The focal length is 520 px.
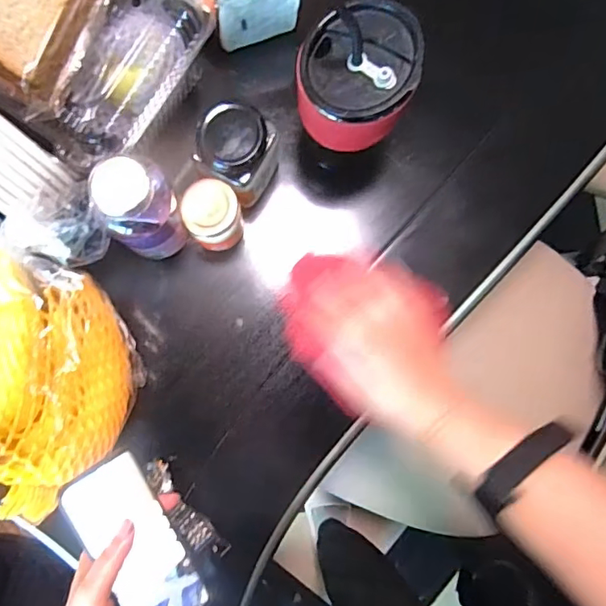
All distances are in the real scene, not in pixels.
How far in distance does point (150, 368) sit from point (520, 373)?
0.528 m

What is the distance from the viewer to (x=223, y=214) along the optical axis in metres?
0.446

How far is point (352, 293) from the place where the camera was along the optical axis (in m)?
0.488

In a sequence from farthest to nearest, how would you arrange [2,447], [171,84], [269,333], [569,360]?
[569,360] → [269,333] → [171,84] → [2,447]

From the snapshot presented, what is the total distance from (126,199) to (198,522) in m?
0.292

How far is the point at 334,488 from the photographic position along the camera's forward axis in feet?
2.693

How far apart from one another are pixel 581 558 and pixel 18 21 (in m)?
0.553

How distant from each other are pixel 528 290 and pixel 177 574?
61.9 cm

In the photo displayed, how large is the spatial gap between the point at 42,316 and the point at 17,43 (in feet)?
0.676

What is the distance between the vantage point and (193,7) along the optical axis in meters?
0.453

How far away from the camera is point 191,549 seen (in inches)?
17.52

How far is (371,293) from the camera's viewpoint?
0.487m

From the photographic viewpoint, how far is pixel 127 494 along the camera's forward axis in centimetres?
42.2

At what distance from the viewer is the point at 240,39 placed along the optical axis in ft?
1.697

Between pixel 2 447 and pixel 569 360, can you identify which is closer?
pixel 2 447

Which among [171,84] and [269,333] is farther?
[269,333]

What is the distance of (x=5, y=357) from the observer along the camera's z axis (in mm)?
374

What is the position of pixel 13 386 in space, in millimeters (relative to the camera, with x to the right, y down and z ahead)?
(-230, 67, 375)

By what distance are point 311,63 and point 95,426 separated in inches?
13.57

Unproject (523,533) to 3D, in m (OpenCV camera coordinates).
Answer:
(0.152, 0.167, 0.389)

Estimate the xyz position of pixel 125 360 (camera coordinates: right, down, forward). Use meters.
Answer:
(-0.170, 0.055, 0.466)

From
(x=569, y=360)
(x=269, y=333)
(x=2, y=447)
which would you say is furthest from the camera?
(x=569, y=360)
